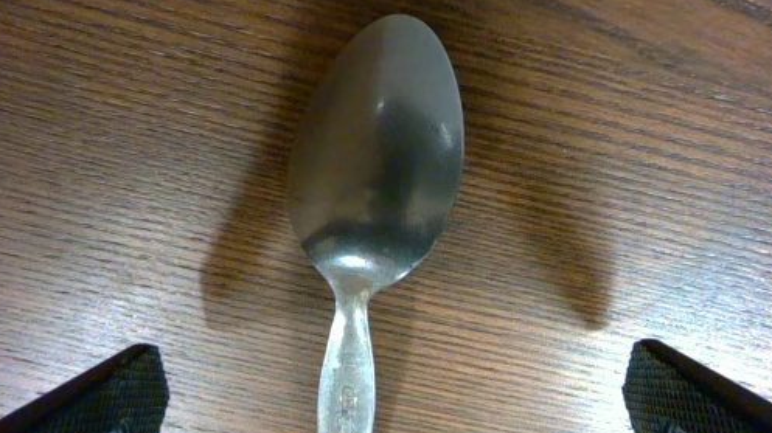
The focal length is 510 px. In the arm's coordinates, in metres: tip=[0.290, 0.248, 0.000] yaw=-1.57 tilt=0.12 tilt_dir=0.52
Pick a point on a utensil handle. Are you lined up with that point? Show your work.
Utensil handle: at (347, 391)
Spot straight below the gripper: (398, 333)
Error right in the image ≈ -0.009 m
Error up in the image ≈ -0.007 m
Image right, in the arm's axes = (cos(yaw), sin(yaw)) = (cos(-1.57), sin(-1.57)) = (0.001, -1.000)
Image up, in the arm's axes = (-sin(yaw), cos(yaw)) = (1.000, 0.001)
Move = error right × image right + error up × image up = -0.009 × (0.001, -1.000) + (-0.007) × (1.000, 0.001) = (-0.007, 0.009) m
Target = tip + move = (0.290, 0.248) + (-0.007, 0.009) = (0.283, 0.257) m
Length of the move = √((-0.007)² + 0.009²) = 0.011 m
Lined up (within 0.02 m)? 0.011 < 0.02, so yes
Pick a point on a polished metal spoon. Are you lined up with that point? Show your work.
Polished metal spoon: at (375, 168)
Spot straight below the gripper: (398, 333)
Error right in the image ≈ -0.002 m
Error up in the image ≈ 0.041 m
Image right, in the arm's axes = (cos(yaw), sin(yaw)) = (cos(-1.57), sin(-1.57)) = (0.001, -1.000)
Image up, in the arm's axes = (-sin(yaw), cos(yaw)) = (1.000, 0.001)
Move = error right × image right + error up × image up = -0.002 × (0.001, -1.000) + 0.041 × (1.000, 0.001) = (0.041, 0.002) m
Target = tip + move = (0.290, 0.248) + (0.041, 0.002) = (0.331, 0.250) m
Length of the move = √(0.041² + 0.002²) = 0.041 m
Lined up (within 0.02 m)? 0.041 ≥ 0.02, so no
